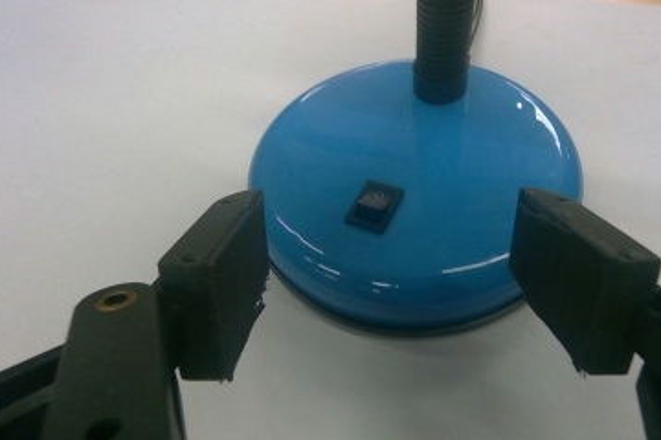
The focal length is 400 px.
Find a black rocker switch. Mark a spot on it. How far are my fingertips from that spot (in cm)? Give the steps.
Where the fingertips would meet: pixel (392, 242), depth: about 11.2 cm
Black rocker switch: pixel (377, 202), depth: about 14.6 cm
Forward = object depth - fingertip depth = 14.6 - 11.2 = 3.4 cm
Right of the fingertips: about -0.3 cm
Down from the fingertips: about -1.3 cm
Straight-line distance = sqrt(forward^2 + right^2 + down^2) = sqrt(3.4^2 + (-0.3)^2 + (-1.3)^2) = 3.7 cm
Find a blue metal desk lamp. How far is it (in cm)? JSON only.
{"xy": [401, 153], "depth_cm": 16.4}
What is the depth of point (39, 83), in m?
0.270
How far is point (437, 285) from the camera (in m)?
0.133
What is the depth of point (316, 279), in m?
0.141
